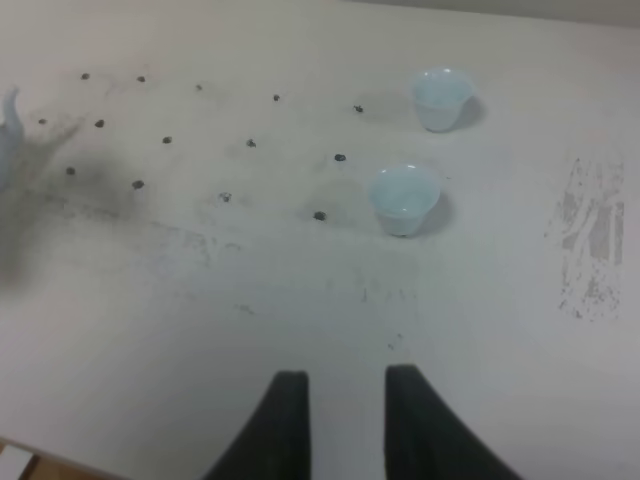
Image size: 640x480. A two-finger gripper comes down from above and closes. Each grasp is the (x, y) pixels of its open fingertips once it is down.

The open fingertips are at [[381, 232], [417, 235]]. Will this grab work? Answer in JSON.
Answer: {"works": false, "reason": "too_narrow"}

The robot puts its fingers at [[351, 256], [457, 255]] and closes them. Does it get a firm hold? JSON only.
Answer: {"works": false, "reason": "misses"}

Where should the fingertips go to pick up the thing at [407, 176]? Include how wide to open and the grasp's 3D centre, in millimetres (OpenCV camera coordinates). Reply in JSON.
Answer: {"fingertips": [[352, 208], [450, 216]], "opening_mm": 75, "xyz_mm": [62, -8, 388]}

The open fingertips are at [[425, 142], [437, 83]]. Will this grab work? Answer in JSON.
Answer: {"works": true}

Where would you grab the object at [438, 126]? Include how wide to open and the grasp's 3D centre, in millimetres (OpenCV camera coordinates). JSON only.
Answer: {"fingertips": [[394, 108], [481, 115]], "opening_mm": 77, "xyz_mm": [106, -100, 454]}

